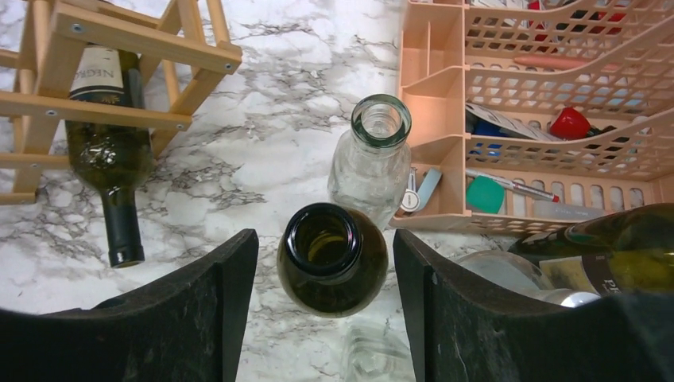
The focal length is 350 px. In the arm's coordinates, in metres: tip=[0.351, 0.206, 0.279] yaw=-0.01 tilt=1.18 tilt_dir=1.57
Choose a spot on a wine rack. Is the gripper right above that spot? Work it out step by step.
Wine rack: pixel (63, 23)
Going straight down, the gripper lands at: (326, 237)
Offset right in the picture ≈ -0.166 m
Offset up in the picture ≈ 0.139 m
Picture right, in the arm's axes = (cos(yaw), sin(yaw)) = (cos(-0.01), sin(-0.01)) = (1.000, -0.010)
Picture up, in the arm's axes = (-sin(yaw), cos(yaw)) = (0.010, 1.000)
Move = offset right * picture right + offset up * picture up = -0.166 * (1.000, -0.010) + 0.139 * (0.010, 1.000) = (-0.165, 0.141) m
Goal = tip + move = (0.351, 0.206) + (-0.165, 0.141) = (0.186, 0.347) m
Length of the move = sqrt((-0.165)^2 + 0.141^2) = 0.217 m
Lined up (within 0.02 m)? 0.217 >= 0.02, so no
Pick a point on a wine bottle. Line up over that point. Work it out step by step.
Wine bottle: pixel (605, 256)
Going straight down, the gripper lands at: (326, 237)
Offset right in the picture ≈ 0.190 m
Offset up in the picture ≈ 0.002 m
Picture right, in the arm's axes = (cos(yaw), sin(yaw)) = (cos(-0.01), sin(-0.01)) = (1.000, -0.010)
Picture up, in the arm's axes = (-sin(yaw), cos(yaw)) = (0.010, 1.000)
Move = offset right * picture right + offset up * picture up = 0.190 * (1.000, -0.010) + 0.002 * (0.010, 1.000) = (0.190, 0.000) m
Goal = tip + move = (0.351, 0.206) + (0.190, 0.000) = (0.541, 0.206) m
Length of the move = sqrt(0.190^2 + 0.000^2) = 0.190 m
Lined up before the move (within 0.02 m)? 0.190 >= 0.02, so no
